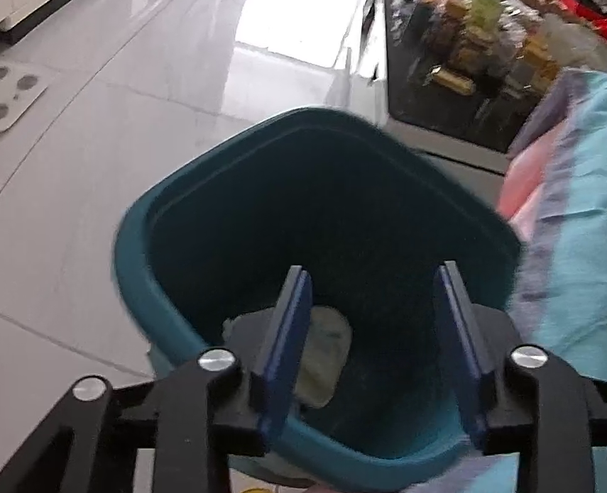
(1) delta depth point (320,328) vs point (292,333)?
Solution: 9.1 inches farther.
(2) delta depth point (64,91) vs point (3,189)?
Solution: 9.7 inches farther.
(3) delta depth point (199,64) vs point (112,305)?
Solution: 22.3 inches farther.
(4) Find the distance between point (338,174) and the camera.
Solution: It's about 10.8 inches away.
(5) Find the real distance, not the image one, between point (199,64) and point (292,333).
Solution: Close to 58.8 inches.
